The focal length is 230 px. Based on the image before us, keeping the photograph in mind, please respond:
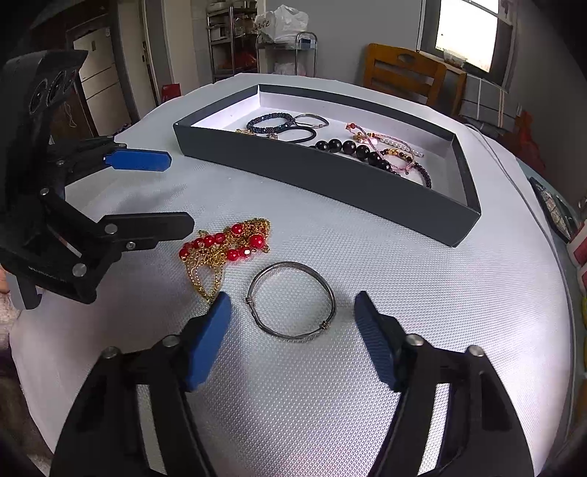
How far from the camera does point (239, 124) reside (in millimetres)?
271

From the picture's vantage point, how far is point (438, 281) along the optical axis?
131 millimetres

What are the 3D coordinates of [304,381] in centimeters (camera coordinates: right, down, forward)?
(0.7, 7.0, 9.8)

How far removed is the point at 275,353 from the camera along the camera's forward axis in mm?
107

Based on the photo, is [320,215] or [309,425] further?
[320,215]

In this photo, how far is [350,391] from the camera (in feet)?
0.306

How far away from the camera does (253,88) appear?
279 mm

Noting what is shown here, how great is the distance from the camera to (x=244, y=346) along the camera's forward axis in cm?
10.9

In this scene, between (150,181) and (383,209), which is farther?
(150,181)

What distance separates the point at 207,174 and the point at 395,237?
0.580 feet

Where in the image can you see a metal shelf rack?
[235, 40]

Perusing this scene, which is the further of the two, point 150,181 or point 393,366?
point 150,181

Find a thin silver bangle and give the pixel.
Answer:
(292,303)

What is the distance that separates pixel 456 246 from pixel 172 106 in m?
0.531

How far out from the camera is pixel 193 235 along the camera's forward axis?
0.155 m

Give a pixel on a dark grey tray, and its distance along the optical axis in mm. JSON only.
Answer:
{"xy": [330, 180], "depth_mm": 164}

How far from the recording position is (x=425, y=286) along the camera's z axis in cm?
12.9

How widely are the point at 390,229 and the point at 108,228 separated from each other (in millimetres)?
179

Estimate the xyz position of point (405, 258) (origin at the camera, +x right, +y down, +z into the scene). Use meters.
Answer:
(0.080, 0.012, 0.144)

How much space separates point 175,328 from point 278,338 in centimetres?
6.1
